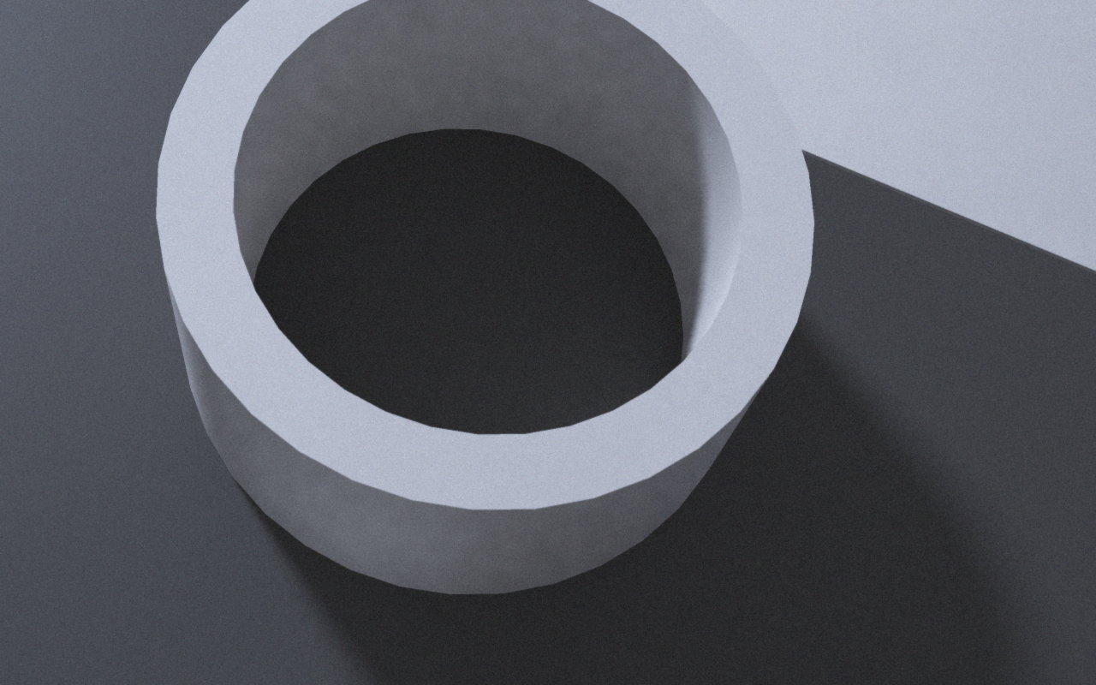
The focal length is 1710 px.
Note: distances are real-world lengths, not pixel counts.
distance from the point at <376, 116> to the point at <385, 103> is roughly 0.004 meters
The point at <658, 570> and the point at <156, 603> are 0.082 meters apart.
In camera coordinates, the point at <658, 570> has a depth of 0.285 meters.
